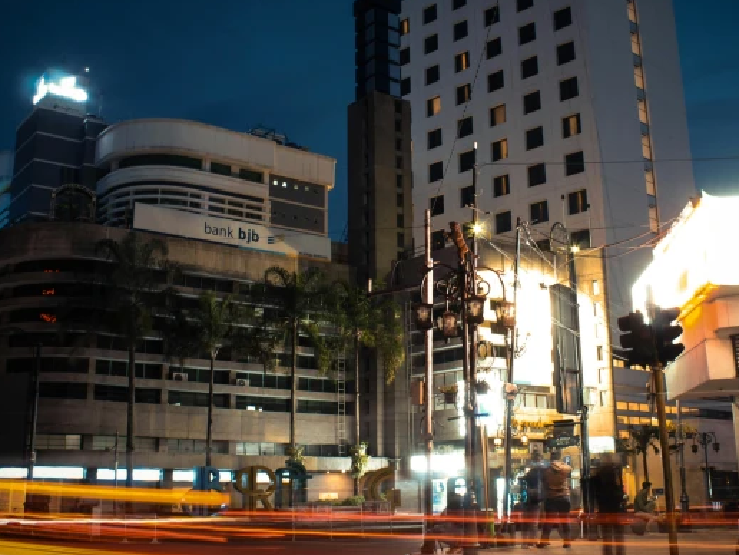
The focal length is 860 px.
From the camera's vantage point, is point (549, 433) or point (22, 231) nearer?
point (549, 433)

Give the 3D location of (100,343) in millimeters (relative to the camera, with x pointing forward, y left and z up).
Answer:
(67420, 21017, -5134)

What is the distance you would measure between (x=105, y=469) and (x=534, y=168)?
142ft

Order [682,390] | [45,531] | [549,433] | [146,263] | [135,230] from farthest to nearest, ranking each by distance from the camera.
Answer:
[135,230], [146,263], [549,433], [45,531], [682,390]

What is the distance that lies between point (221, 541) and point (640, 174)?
55.4 meters

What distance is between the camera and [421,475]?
62.7 meters

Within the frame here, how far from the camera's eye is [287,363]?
2970 inches

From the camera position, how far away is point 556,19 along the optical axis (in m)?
75.5

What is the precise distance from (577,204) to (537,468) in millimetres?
53886

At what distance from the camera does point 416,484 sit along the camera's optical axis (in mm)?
69509

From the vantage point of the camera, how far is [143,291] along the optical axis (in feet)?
200

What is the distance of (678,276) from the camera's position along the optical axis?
20.4m

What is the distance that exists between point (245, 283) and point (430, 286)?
5736 centimetres

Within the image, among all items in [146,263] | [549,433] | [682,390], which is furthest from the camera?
[146,263]

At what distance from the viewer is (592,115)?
71767mm

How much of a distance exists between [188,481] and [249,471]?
25.3 metres

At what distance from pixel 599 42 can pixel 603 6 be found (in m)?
4.00

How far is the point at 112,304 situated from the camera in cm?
5963

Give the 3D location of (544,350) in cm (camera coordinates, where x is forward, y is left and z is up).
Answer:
(3713, -753, -312)

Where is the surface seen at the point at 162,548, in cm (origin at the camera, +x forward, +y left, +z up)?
(2448, 582, -759)

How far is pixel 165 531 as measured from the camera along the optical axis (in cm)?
3275

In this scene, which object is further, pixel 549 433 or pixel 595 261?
pixel 595 261
